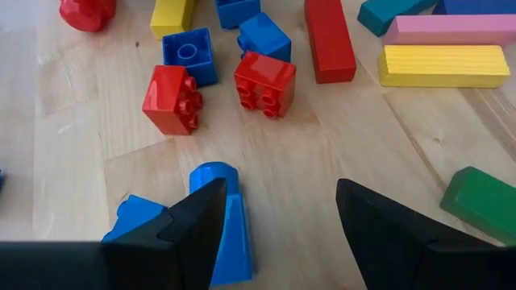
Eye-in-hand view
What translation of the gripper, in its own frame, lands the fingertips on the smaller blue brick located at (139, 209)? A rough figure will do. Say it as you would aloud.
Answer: left by three inches / down by one inch / forward by zero inches
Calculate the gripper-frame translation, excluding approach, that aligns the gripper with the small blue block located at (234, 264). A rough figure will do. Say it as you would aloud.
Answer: left by one inch / down by one inch
